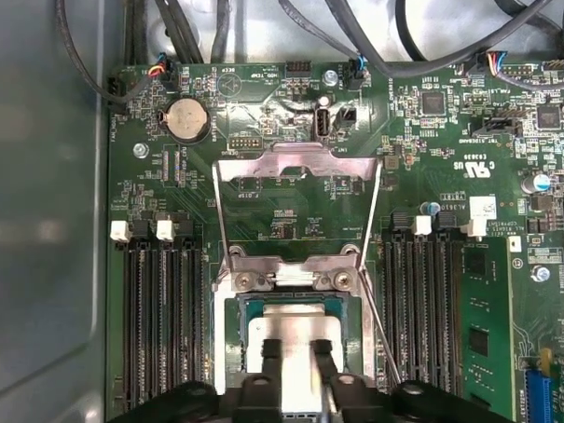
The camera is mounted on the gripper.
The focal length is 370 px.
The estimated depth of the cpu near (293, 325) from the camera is 0.17 m.
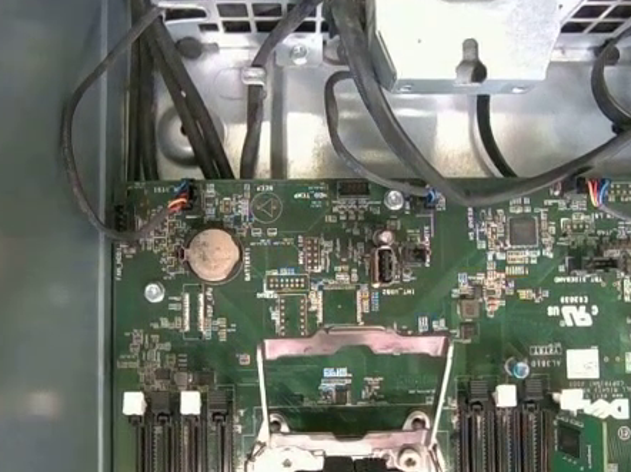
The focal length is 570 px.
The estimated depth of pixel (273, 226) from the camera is 0.22 m.
